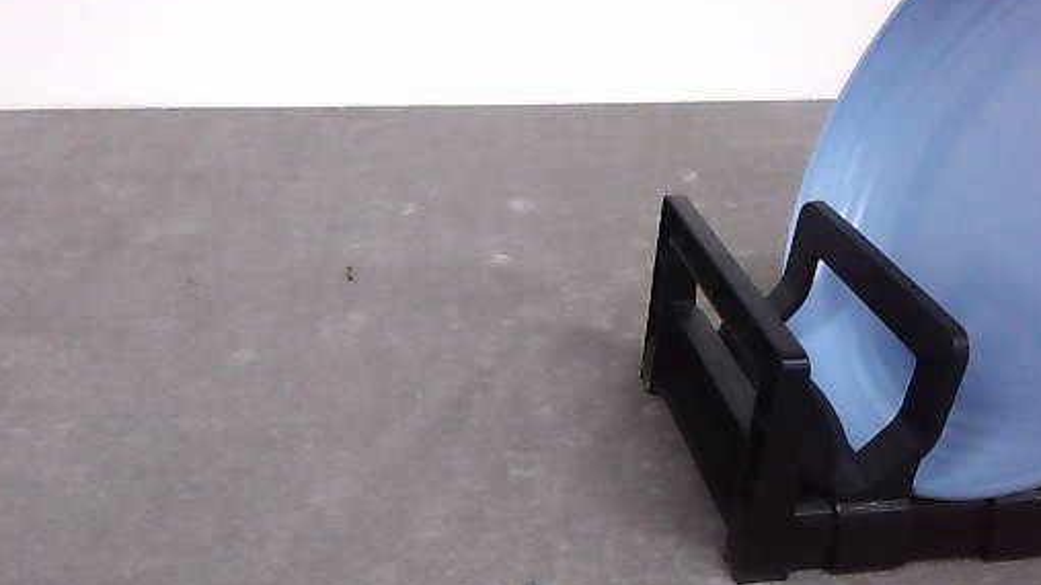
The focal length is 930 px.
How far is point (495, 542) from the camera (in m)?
0.301
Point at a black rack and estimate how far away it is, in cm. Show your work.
Location: (810, 501)
Edges: (887, 257), (887, 567)
Size in the image = 567 − 257 = 310 px
Physical size ≈ 9.7 cm
Distance from the camera = focal length × physical size / size in the image = 930 × 9.7 / 310 = 29.1 cm
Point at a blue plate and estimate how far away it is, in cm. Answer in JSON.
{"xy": [974, 150], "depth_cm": 33.3}
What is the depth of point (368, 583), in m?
0.285
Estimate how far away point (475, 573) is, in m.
0.289
